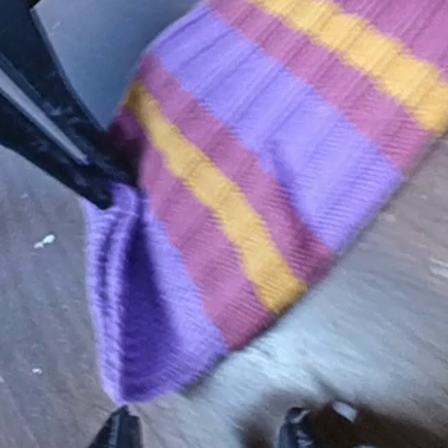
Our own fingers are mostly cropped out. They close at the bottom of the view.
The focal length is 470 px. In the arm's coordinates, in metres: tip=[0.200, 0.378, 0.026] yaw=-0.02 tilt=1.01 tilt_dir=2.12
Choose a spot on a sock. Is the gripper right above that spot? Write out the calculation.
Sock: at (280, 111)
Where the gripper would land: (246, 422)
Error right in the image ≈ 0.020 m
Error up in the image ≈ 0.073 m
Image right, in the arm's axes = (cos(yaw), sin(yaw)) = (cos(-0.02), sin(-0.02)) = (1.000, -0.020)
Image up, in the arm's axes = (-sin(yaw), cos(yaw)) = (0.020, 1.000)
Move = error right × image right + error up × image up = 0.020 × (1.000, -0.020) + 0.073 × (0.020, 1.000) = (0.021, 0.073) m
Goal = tip + move = (0.200, 0.378) + (0.021, 0.073) = (0.221, 0.451) m
Distance to move = √(0.021² + 0.073²) = 0.076 m
Lined up (within 0.02 m)? 0.076 ≥ 0.02, so no
